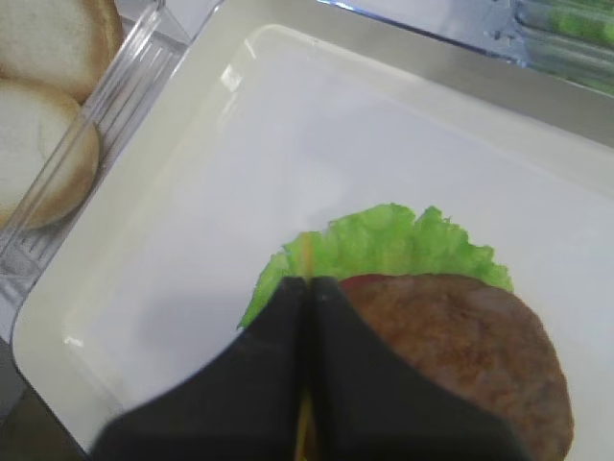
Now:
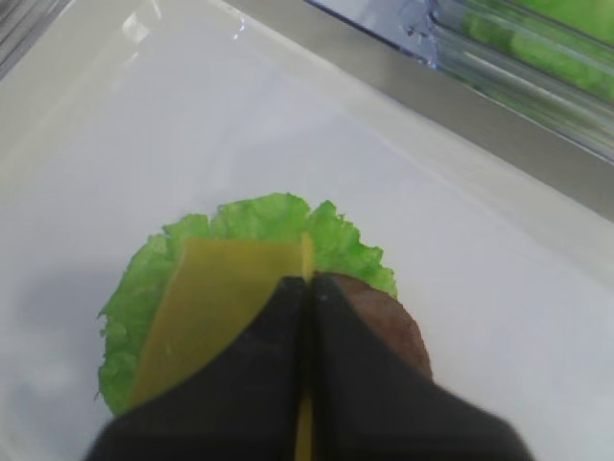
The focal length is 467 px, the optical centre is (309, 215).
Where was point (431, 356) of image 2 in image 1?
[555, 350]
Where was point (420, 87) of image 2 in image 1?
[511, 86]
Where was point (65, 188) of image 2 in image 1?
[192, 220]
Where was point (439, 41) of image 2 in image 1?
[528, 41]
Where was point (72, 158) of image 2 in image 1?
[195, 194]
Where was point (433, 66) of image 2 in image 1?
[522, 64]
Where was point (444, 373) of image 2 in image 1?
[571, 365]
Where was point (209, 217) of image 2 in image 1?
[322, 233]
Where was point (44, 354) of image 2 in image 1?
[191, 367]
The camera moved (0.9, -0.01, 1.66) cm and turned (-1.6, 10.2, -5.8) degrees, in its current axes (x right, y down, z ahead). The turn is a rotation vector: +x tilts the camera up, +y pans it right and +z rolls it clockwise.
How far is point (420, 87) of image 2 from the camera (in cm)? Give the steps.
In image 1: (511, 86)
Lens distortion: small
Corrected for the turn = (511, 86) rotated by (1.6, -10.2, 5.8) degrees = (431, 96)
Parallax in x = 431 - 420 = 11 px
Pixels from centre = 431 - 309 = 122 px
Depth = (focal length * move right - pixels from centre * move ahead) / parallax = (467 * 0.9 - 122 * 1.66) / 11 = (420.3 - 202.52) / 11 = 217.78 / 11 = 19.8 cm
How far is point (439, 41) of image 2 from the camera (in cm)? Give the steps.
In image 1: (528, 41)
Lens distortion: small
Corrected for the turn = (528, 41) rotated by (1.6, -10.2, 5.8) degrees = (451, 56)
Parallax in y = 56 - 41 = 15 px
Pixels from centre = 56 - 215 = -159 px
Depth = (focal length * move down - pixels from centre * move ahead) / parallax = (467 * (-0.01) - (-159) * 1.66) / 15 = (-4.67 - (-263.94)) / 15 = 259.27 / 15 = 17.3 cm
